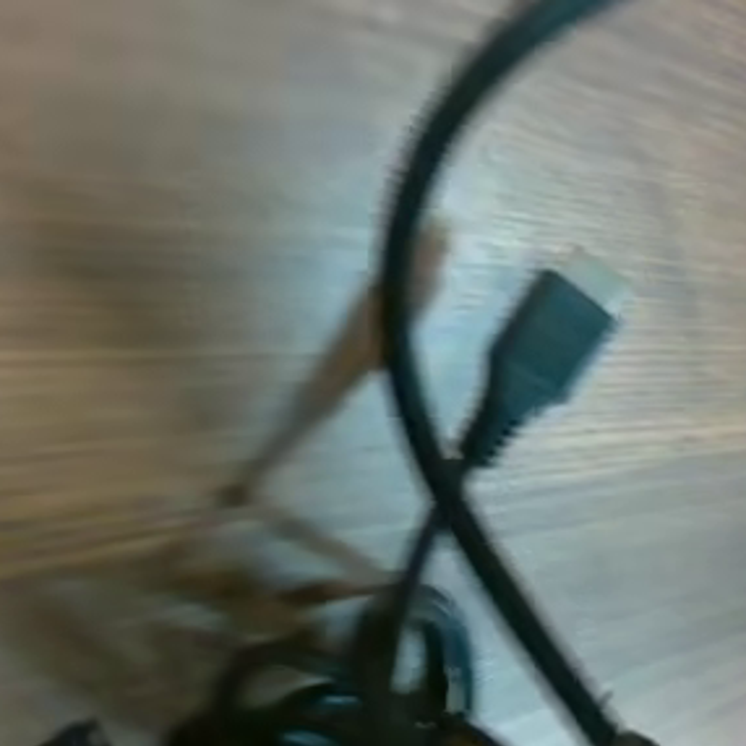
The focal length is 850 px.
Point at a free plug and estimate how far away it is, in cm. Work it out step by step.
Location: (549, 332)
Endpoints: (496, 339), (571, 390)
Apparent size = sqrt((571 - 496)^2 + (390 - 339)^2) = 91 px
Actual size: about 2.0 cm
Depth = focal length * actual size / apparent size = 850 * 2.0 / 91 = 18.7 cm
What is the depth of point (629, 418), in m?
0.26
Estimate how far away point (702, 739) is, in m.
0.36
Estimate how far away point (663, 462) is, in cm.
27.4
